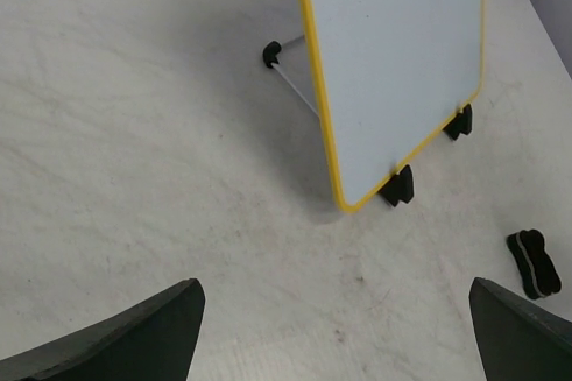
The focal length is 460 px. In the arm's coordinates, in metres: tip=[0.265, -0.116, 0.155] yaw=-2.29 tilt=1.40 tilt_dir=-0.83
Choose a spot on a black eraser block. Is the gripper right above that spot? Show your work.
Black eraser block: at (541, 281)
Going straight down, the gripper lands at: (200, 369)
Offset right in the image: about 0.323 m
Offset up in the image: about 0.119 m
Image right, in the arm's axes = (cos(yaw), sin(yaw)) = (cos(-2.29), sin(-2.29)) = (-0.659, -0.752)
Image up, in the arm's axes = (-sin(yaw), cos(yaw)) = (0.752, -0.659)
Move = offset right * image right + offset up * image up = 0.323 * (-0.659, -0.752) + 0.119 * (0.752, -0.659) = (-0.123, -0.321) m
Goal = tip + move = (0.265, -0.116) + (-0.123, -0.321) = (0.142, -0.437) m
Distance to move = sqrt((-0.123)^2 + (-0.321)^2) = 0.344 m
Lined up (within 0.02 m)? 0.344 >= 0.02, so no
